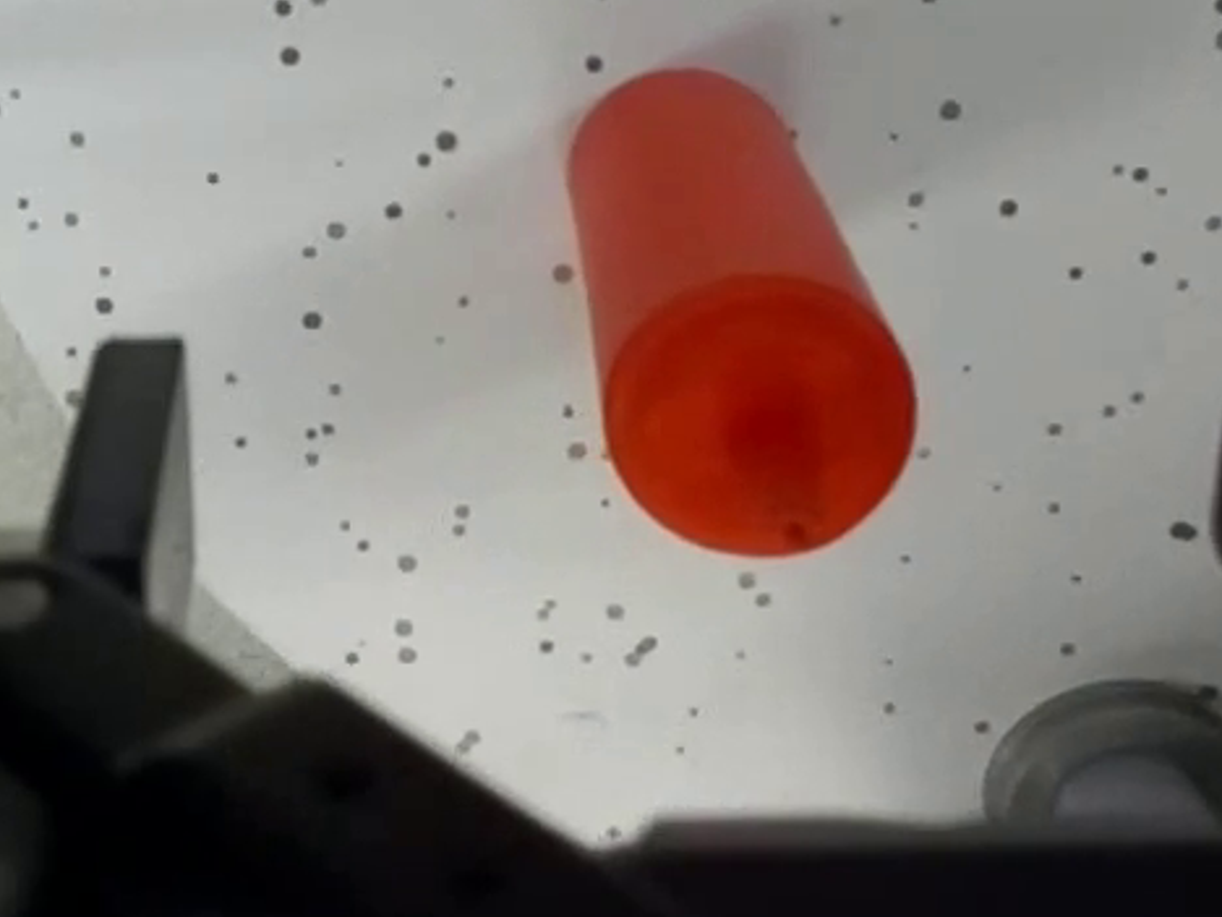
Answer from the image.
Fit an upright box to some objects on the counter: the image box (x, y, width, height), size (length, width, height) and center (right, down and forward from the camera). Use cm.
- red plastic cup: [567, 71, 349, 485]; [3.2, 2.7, 9.4]; [1.2, -2.6, 24.7] cm

